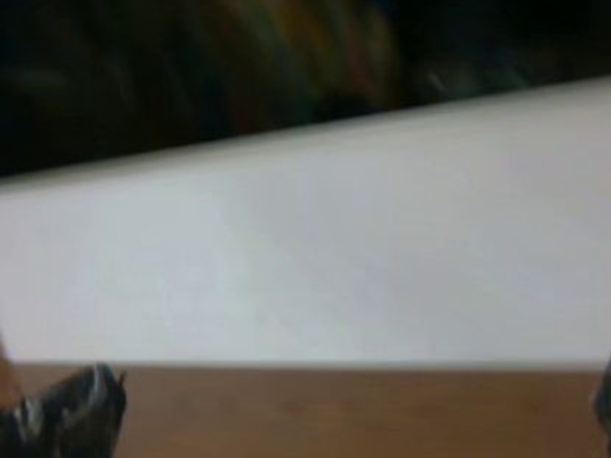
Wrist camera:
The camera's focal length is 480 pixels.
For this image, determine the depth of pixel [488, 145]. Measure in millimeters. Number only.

611

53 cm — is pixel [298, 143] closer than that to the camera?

Nope

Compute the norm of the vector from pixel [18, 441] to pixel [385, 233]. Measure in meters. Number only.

0.647

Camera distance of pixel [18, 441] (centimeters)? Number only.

7.1

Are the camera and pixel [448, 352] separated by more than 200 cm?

Nope

